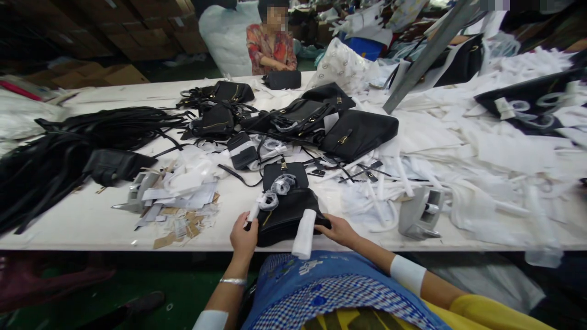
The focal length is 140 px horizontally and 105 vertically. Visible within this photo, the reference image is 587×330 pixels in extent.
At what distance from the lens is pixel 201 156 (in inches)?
27.31

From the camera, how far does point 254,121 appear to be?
75.3cm

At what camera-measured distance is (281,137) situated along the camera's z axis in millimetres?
698

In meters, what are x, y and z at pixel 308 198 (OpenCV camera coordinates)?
(0.065, 0.149, 0.488)

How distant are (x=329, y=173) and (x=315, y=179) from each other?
0.073m

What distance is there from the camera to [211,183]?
0.651 m

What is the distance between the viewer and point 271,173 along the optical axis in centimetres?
64.9

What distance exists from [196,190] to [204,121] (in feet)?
1.808

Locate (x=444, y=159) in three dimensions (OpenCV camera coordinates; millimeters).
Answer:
(645, -32, 591)

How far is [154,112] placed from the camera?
0.964 metres

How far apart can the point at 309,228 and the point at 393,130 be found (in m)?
0.587

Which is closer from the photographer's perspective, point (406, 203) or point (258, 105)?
point (406, 203)

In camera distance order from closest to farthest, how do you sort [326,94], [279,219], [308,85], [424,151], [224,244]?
[279,219], [224,244], [424,151], [326,94], [308,85]

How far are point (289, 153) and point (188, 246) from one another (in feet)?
2.118

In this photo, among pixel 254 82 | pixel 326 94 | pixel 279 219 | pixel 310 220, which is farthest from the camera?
pixel 254 82

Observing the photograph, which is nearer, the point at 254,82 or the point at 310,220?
the point at 310,220

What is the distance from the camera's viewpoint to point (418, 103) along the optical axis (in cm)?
80.9

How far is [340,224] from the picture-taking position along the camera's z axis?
0.398 meters

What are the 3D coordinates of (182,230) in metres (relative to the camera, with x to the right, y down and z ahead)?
(-0.413, 0.334, 0.548)

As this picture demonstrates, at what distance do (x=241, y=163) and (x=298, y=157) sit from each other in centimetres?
28.1

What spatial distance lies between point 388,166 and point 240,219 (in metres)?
0.640

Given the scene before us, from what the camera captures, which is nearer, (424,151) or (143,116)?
(424,151)

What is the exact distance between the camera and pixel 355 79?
87.0 cm
